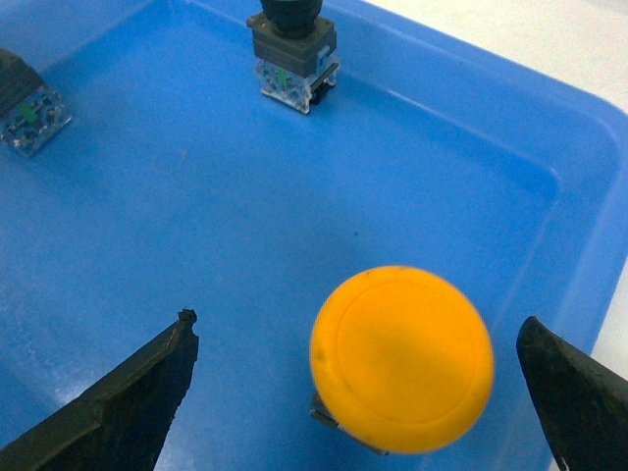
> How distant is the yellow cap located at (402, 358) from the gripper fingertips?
Around 0.026 metres to the yellow cap located at (402, 358).
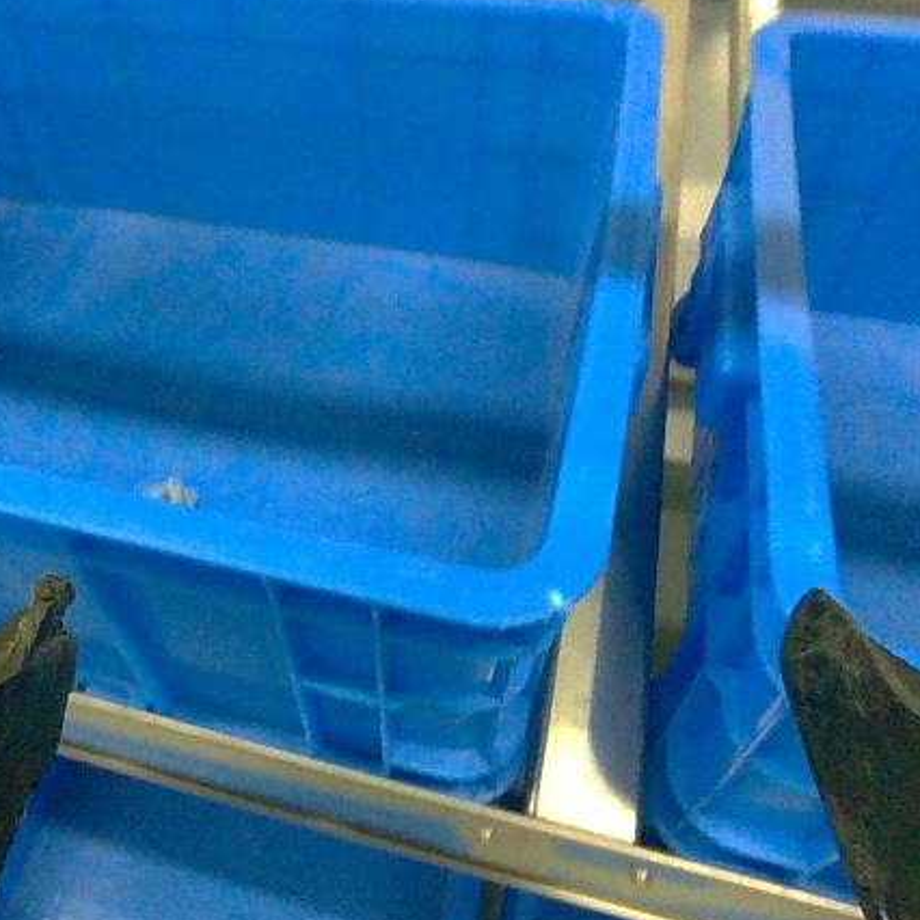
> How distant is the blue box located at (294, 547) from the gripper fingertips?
Around 0.110 metres to the blue box located at (294, 547).
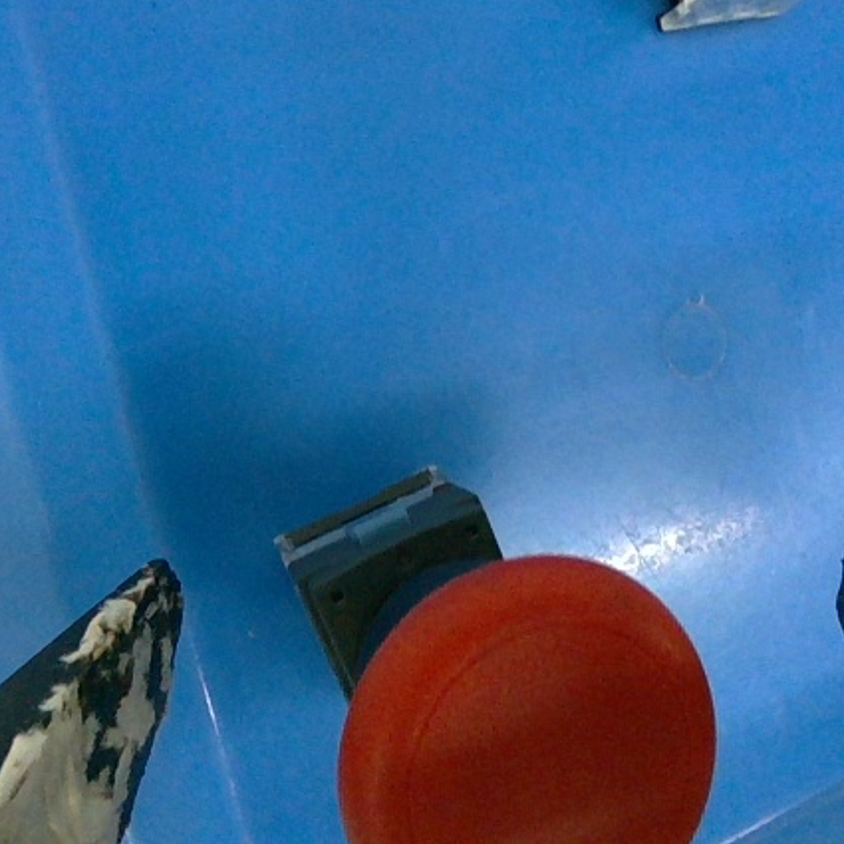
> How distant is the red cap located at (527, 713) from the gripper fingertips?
Around 0.025 metres to the red cap located at (527, 713).
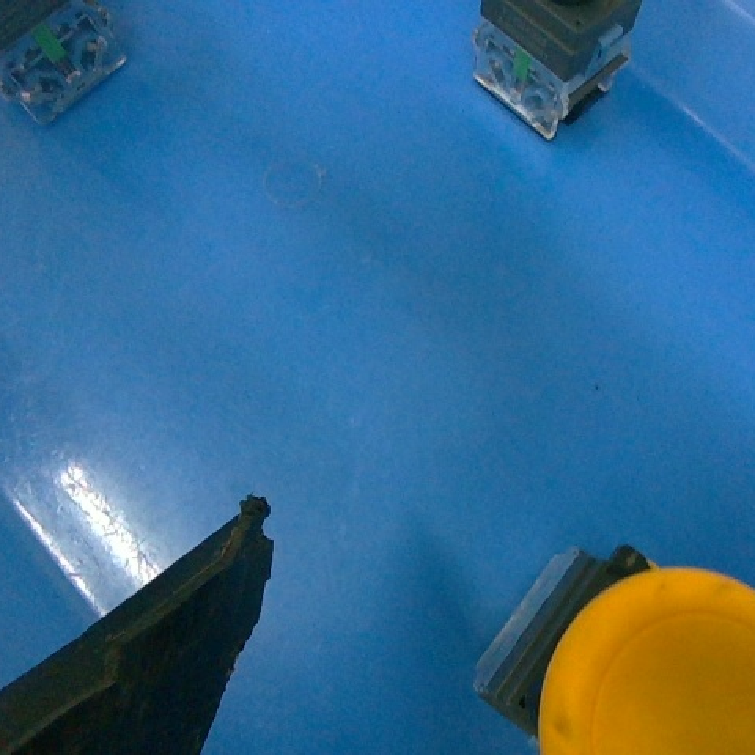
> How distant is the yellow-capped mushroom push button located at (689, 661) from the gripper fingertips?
Around 0.033 metres to the yellow-capped mushroom push button located at (689, 661).
